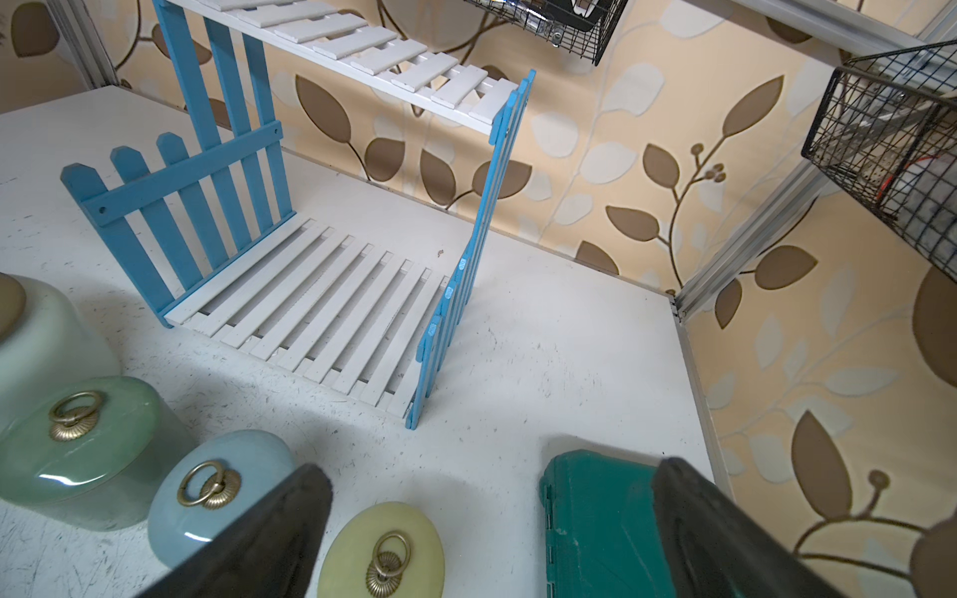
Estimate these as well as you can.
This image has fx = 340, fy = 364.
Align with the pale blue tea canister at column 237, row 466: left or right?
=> Left, that's it.
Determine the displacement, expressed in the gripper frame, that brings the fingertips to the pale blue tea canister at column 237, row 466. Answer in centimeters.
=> Shift 17.4 centimeters left, 11.6 centimeters down and 9.3 centimeters forward.
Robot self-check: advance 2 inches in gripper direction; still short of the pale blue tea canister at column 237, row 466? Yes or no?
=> yes
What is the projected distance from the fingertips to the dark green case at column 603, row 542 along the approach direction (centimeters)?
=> Approximately 11.1 centimeters.
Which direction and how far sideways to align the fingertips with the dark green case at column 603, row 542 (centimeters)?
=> About 10.1 centimeters right, I think.
